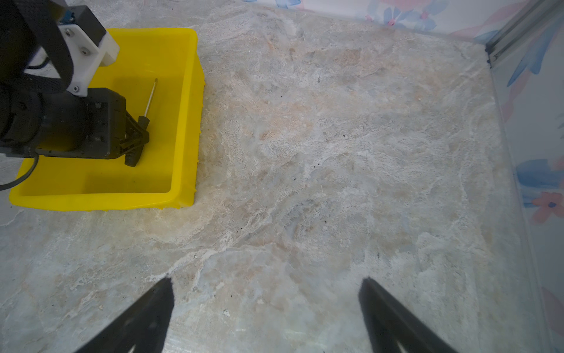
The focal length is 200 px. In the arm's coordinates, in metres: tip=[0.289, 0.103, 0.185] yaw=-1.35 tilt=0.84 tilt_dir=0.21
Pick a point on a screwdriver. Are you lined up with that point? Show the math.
Screwdriver: pixel (150, 98)
Going straight down, the gripper lands at: (266, 269)
Offset right in the image ≈ -0.193 m
Offset up in the image ≈ 0.248 m
Image right, in the arm's axes = (cos(yaw), sin(yaw)) = (cos(-1.35), sin(-1.35)) = (0.219, -0.976)
Image up, in the arm's axes = (-sin(yaw), cos(yaw)) = (0.976, 0.219)
Move = offset right × image right + offset up × image up = -0.193 × (0.219, -0.976) + 0.248 × (0.976, 0.219) = (0.200, 0.243) m
Goal = tip + move = (0.289, 0.103) + (0.200, 0.243) = (0.489, 0.346) m
Length of the move = √(0.200² + 0.243²) = 0.315 m
Lined up (within 0.02 m)? 0.315 ≥ 0.02, so no
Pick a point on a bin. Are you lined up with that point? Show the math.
Bin: pixel (186, 91)
Going straight down, the gripper lands at: (266, 269)
Offset right in the image ≈ -0.102 m
Offset up in the image ≈ 0.200 m
Image right, in the arm's axes = (cos(yaw), sin(yaw)) = (cos(-1.35), sin(-1.35)) = (0.219, -0.976)
Image up, in the arm's axes = (-sin(yaw), cos(yaw)) = (0.976, 0.219)
Move = offset right × image right + offset up × image up = -0.102 × (0.219, -0.976) + 0.200 × (0.976, 0.219) = (0.173, 0.143) m
Goal = tip + move = (0.289, 0.103) + (0.173, 0.143) = (0.462, 0.246) m
Length of the move = √(0.173² + 0.143²) = 0.224 m
Lined up (within 0.02 m)? 0.224 ≥ 0.02, so no
